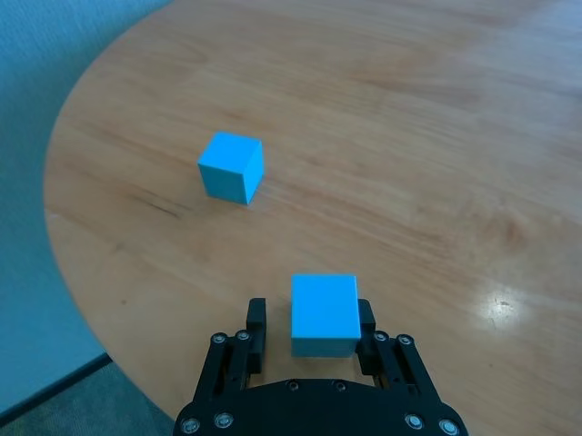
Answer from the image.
What depth does the camera see the block at (325,312) at? [mm] Roughly is fine.
Answer: 153 millimetres
Could you figure out which of the point at (515,96) and the point at (343,213) is farther away?
Answer: the point at (515,96)
Estimate the true distance between the block at (325,312) and the point at (38,105). [mm] Roughly is fine.
Answer: 450 millimetres
What's the range from the camera to the point at (22,322)? [mm] Roughly is fine.
Answer: 632 millimetres
Tell me whether the point at (88,174) is closer to the camera than the point at (38,105). Answer yes or no.
Answer: yes
Say how far the point at (515,96) is from the point at (356,20). [mm] Roughly is fine.
Answer: 181 millimetres
Estimate how far from the lens the point at (356,20) is. [mm] Roughly is fine.
Answer: 379 millimetres
